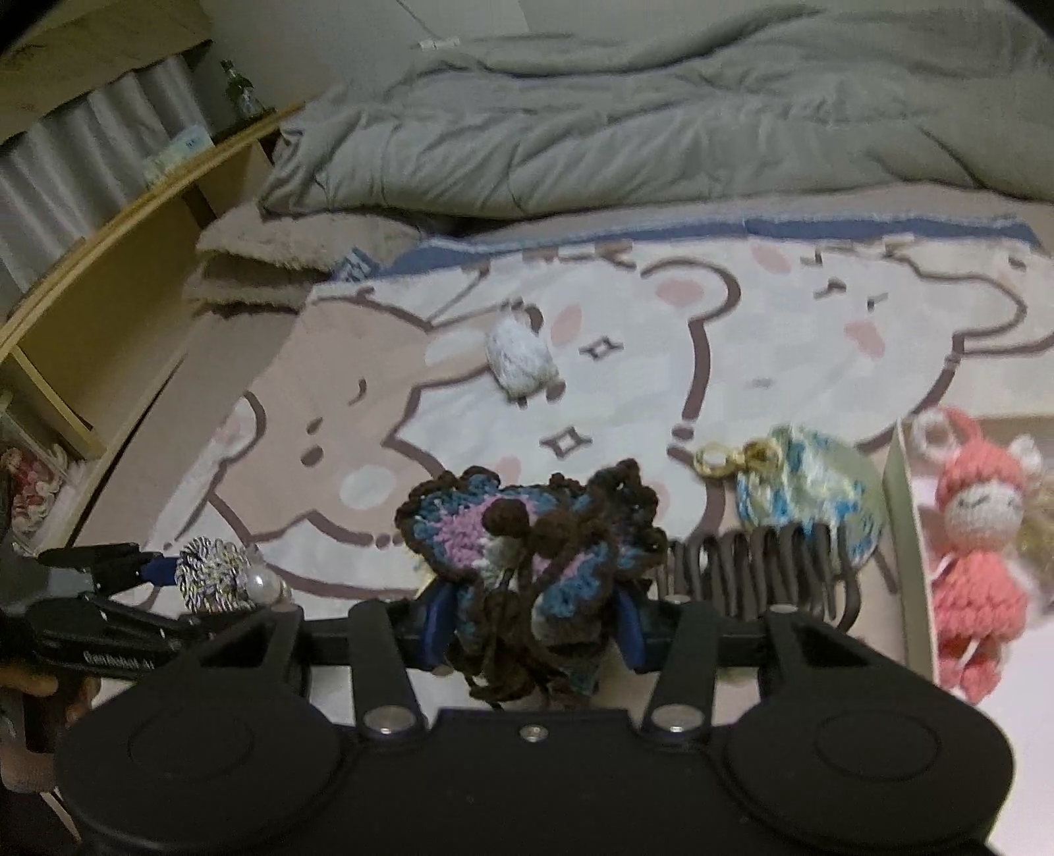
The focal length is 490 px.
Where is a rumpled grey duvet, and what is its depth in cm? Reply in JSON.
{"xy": [626, 126], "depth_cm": 56.7}
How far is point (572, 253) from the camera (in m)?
0.489
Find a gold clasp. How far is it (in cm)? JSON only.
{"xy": [732, 458], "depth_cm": 26.5}
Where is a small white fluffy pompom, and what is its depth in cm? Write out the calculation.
Position in the image: (521, 359)
Edge pixels: (490, 369), (546, 343)
Apparent span = sqrt((546 - 490)**2 + (369 - 343)**2) = 62 px
Actual span ~ 4.8 cm
Depth = focal length * actual span / apparent span = 490 * 4.8 / 62 = 37.9 cm
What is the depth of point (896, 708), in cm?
4.7
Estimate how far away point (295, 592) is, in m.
0.325
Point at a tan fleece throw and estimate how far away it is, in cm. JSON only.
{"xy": [284, 257], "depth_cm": 63.8}
